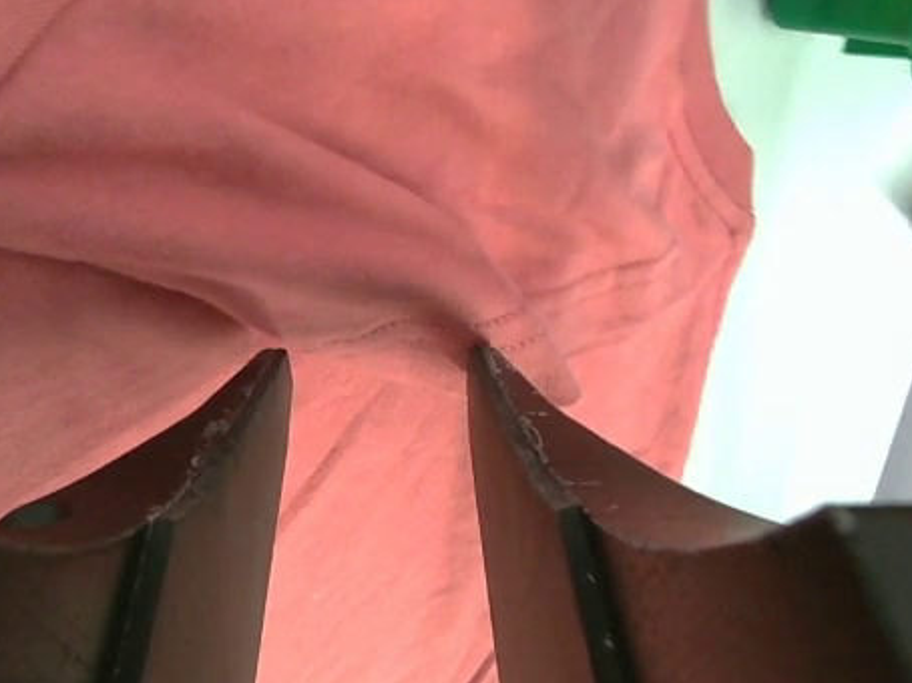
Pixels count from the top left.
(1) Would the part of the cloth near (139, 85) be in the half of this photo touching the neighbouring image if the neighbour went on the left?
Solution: yes
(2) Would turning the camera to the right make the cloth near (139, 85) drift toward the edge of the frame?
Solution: yes
